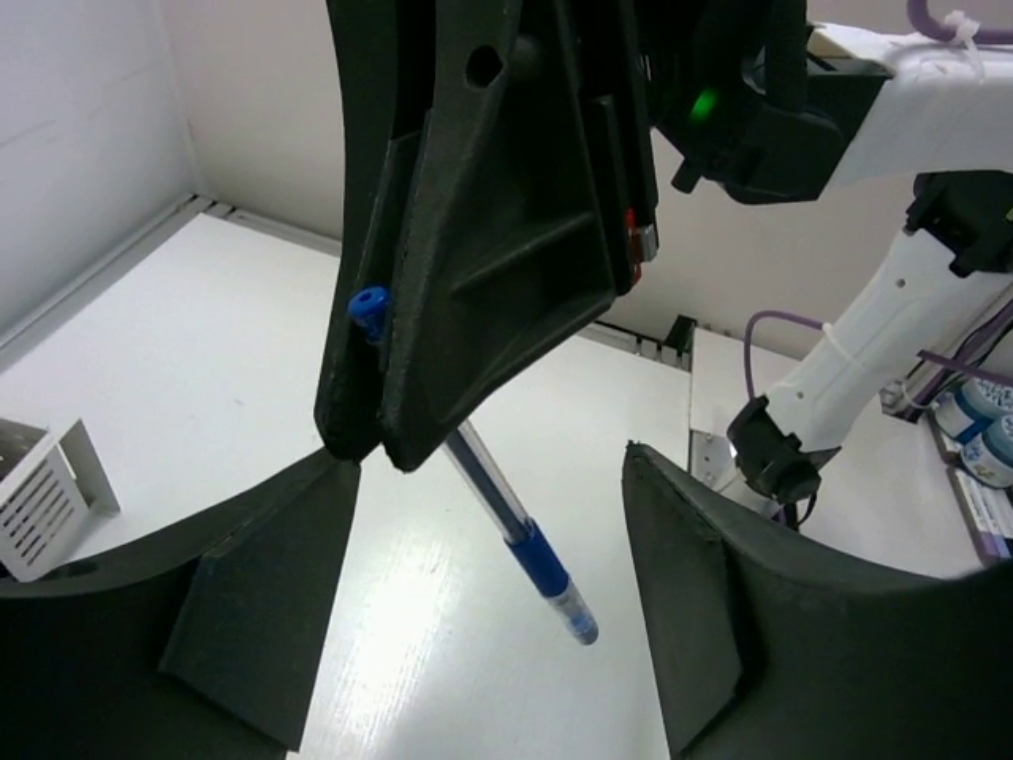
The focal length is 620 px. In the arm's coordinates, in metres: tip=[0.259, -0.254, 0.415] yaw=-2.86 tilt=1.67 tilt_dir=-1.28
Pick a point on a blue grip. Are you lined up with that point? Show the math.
Blue grip: pixel (532, 553)
Spot straight below the gripper: (482, 466)
Offset right in the picture ≈ 0.018 m
Offset up in the picture ≈ -0.002 m
Picture right, in the arm's axes = (cos(yaw), sin(yaw)) = (cos(-2.86), sin(-2.86)) = (-0.961, -0.278)
Picture up, in the arm's axes = (-sin(yaw), cos(yaw)) = (0.278, -0.961)
Move = offset right · picture right + offset up · picture up = 0.018 · (-0.961, -0.278) + (-0.002) · (0.278, -0.961) = (-0.018, -0.003) m
Goal = tip + move = (0.259, -0.254) + (-0.018, -0.003) = (0.241, -0.257) m
Length of the move = √((-0.018)² + (-0.003)²) = 0.018 m
Lined up (within 0.02 m)? 0.018 < 0.02, so yes
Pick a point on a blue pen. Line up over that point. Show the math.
Blue pen: pixel (368, 307)
Spot straight below the gripper: (482, 466)
Offset right in the picture ≈ -0.027 m
Offset up in the picture ≈ 0.004 m
Picture right, in the arm's axes = (cos(yaw), sin(yaw)) = (cos(-2.86), sin(-2.86)) = (-0.961, -0.278)
Picture up, in the arm's axes = (-sin(yaw), cos(yaw)) = (0.278, -0.961)
Move = offset right · picture right + offset up · picture up = -0.027 · (-0.961, -0.278) + 0.004 · (0.278, -0.961) = (0.027, 0.004) m
Goal = tip + move = (0.259, -0.254) + (0.027, 0.004) = (0.286, -0.250) m
Length of the move = √(0.027² + 0.004²) = 0.027 m
Lined up already (within 0.02 m)? 0.027 ≥ 0.02, so no
